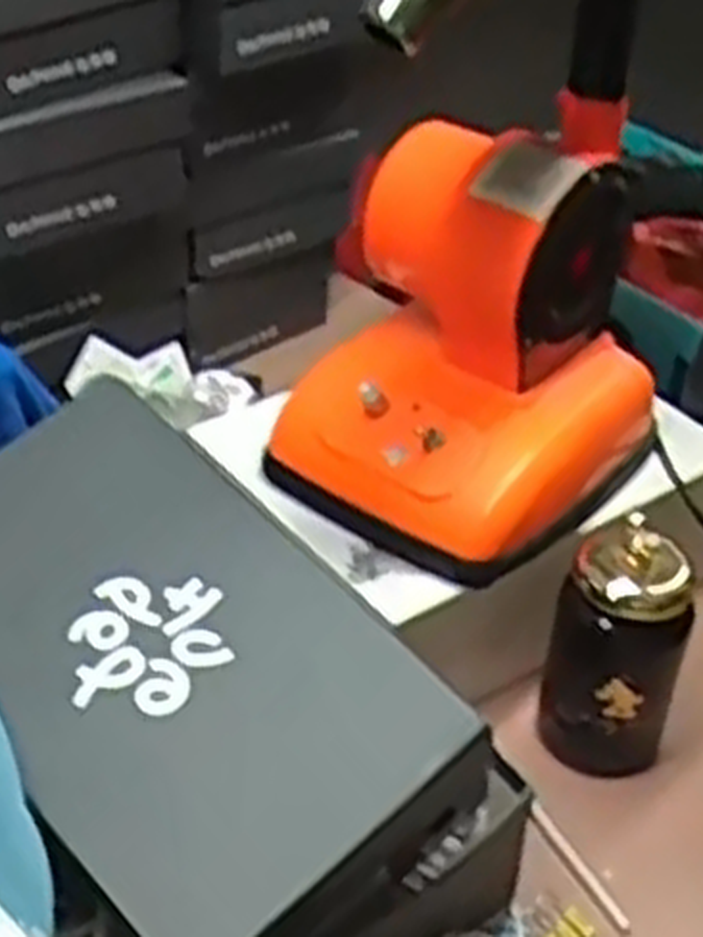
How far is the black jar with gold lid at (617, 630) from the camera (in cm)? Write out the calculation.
Opposite edges: (643, 517), (573, 770)
True size ~ 15.4 cm
Size in pixels = sqrt((643 - 573)**2 + (770 - 517)**2) = 263 px
Focal length ~ 1440 px
Depth = focal length * true size / size in pixels = 1440 * 15.4 / 263 = 84.3 cm
